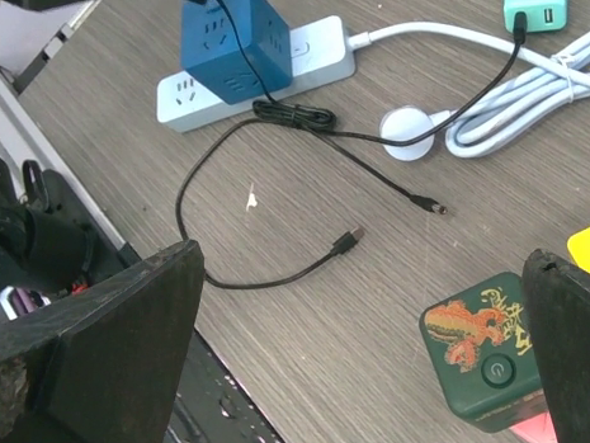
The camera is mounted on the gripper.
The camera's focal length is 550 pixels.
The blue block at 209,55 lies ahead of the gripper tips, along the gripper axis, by 0.23 metres.
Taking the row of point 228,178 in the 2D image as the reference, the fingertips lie below it.
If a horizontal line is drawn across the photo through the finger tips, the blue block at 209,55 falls above it.
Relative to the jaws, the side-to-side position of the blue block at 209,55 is 0.11 metres left.
